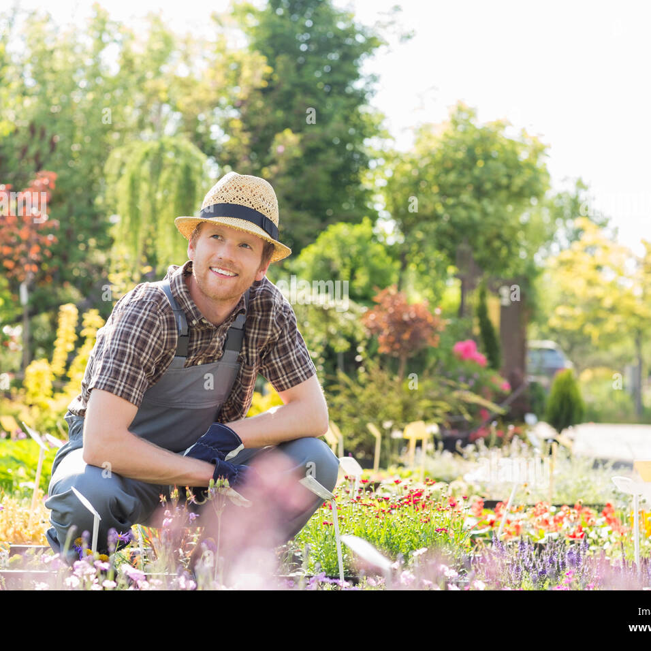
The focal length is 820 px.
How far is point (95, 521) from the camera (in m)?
2.199
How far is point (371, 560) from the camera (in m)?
1.717
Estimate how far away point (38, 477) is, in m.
3.193
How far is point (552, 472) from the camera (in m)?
3.822
